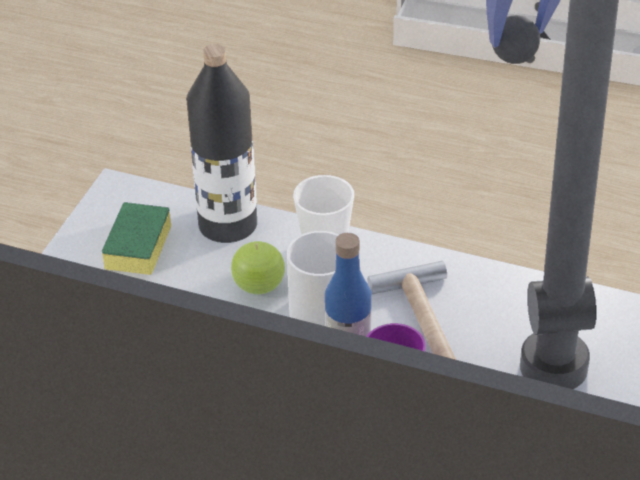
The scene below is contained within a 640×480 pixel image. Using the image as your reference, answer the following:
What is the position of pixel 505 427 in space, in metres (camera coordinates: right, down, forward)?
(0.153, 0.155, 1.266)

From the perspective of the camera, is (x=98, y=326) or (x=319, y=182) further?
(x=319, y=182)

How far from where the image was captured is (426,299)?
6.930 ft

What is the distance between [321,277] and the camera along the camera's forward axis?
202.7cm

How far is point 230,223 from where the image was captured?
2212mm

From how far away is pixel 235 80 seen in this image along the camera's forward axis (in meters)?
2.087

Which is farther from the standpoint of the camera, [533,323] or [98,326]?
[533,323]

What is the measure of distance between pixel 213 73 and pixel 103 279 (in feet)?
2.528

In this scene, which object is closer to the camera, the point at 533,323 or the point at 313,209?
the point at 533,323

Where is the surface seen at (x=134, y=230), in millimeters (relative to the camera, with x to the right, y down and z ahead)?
(-267, -14, 2206)

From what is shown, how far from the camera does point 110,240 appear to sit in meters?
2.191

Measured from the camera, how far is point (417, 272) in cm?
214.8

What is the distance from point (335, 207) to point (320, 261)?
115 mm

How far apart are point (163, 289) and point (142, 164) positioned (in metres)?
2.496

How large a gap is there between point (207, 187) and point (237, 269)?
13.4 cm

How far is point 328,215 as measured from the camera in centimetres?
212.3

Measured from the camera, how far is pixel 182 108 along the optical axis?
3.963m

